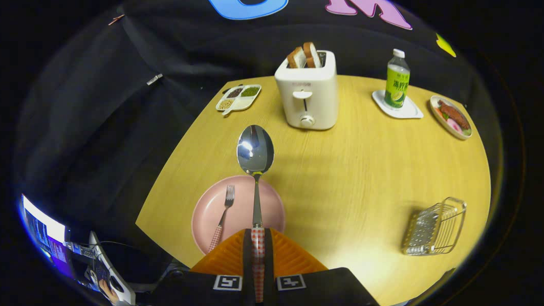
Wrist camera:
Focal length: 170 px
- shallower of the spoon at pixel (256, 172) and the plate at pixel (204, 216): The spoon
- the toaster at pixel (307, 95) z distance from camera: 30.9 centimeters
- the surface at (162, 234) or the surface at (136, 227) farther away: The surface at (136, 227)
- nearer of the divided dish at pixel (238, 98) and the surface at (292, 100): The surface at (292, 100)
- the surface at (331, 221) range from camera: 26.1 centimeters
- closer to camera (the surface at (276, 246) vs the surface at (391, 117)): The surface at (276, 246)
